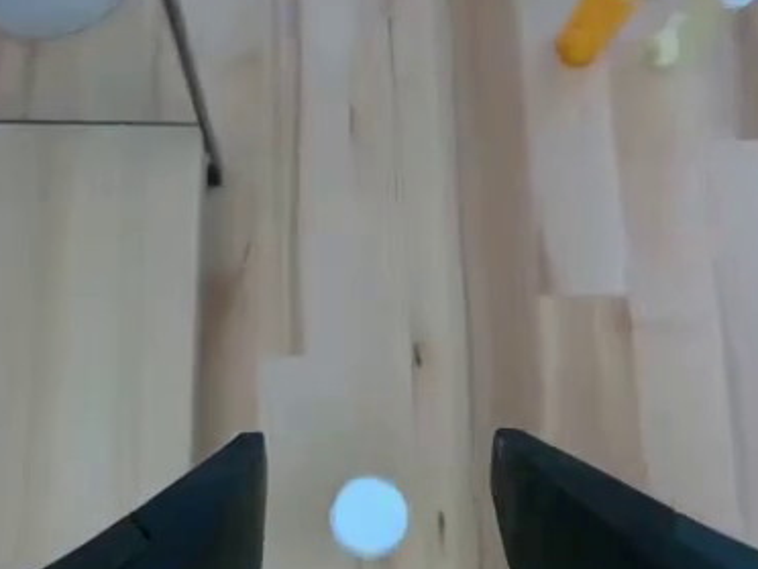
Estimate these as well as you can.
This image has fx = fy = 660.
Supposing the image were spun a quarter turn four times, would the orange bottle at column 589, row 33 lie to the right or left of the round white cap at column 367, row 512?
right
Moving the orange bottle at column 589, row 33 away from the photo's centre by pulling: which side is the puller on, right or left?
right
